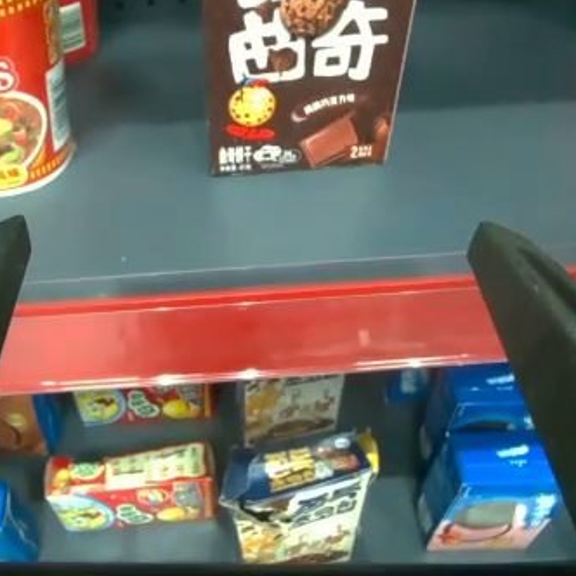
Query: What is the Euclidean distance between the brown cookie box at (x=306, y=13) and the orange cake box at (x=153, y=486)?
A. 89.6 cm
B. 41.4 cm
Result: B
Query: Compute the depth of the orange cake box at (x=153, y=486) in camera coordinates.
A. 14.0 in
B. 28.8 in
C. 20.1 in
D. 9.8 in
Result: C
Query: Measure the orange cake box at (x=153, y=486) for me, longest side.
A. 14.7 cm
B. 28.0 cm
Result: A
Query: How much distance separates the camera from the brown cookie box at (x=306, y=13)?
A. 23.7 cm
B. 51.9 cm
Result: A
